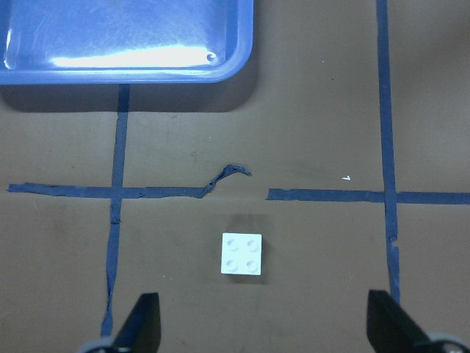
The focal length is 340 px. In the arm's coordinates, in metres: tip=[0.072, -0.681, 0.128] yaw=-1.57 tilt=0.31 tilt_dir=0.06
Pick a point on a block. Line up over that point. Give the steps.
Block: at (240, 246)
Where the gripper would land: (255, 277)
Gap right in the image ≈ -0.012 m
Gap up in the image ≈ 0.024 m
Image right, in the arm's axes = (cos(yaw), sin(yaw)) = (cos(-1.57), sin(-1.57)) = (0.001, -1.000)
Image up, in the arm's axes = (-sin(yaw), cos(yaw)) = (1.000, 0.001)
Move = gap right · image right + gap up · image up = -0.012 · (0.001, -1.000) + 0.024 · (1.000, 0.001) = (0.024, 0.012) m
Target = tip + move = (0.072, -0.681) + (0.024, 0.012) = (0.096, -0.669) m
Length of the move = √(0.024² + 0.012²) = 0.027 m
Lined up to begin with (within 0.02 m)? 0.027 ≥ 0.02, so no
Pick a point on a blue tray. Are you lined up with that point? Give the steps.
Blue tray: at (54, 40)
Where the gripper would land: (255, 277)
Gap right in the image ≈ -0.186 m
Gap up in the image ≈ 0.223 m
Image right, in the arm's axes = (cos(yaw), sin(yaw)) = (cos(-1.57), sin(-1.57)) = (0.001, -1.000)
Image up, in the arm's axes = (-sin(yaw), cos(yaw)) = (1.000, 0.001)
Move = gap right · image right + gap up · image up = -0.186 · (0.001, -1.000) + 0.223 · (1.000, 0.001) = (0.223, 0.186) m
Target = tip + move = (0.072, -0.681) + (0.223, 0.186) = (0.295, -0.495) m
Length of the move = √(0.223² + 0.186²) = 0.290 m
Lined up (within 0.02 m)? 0.290 ≥ 0.02, so no
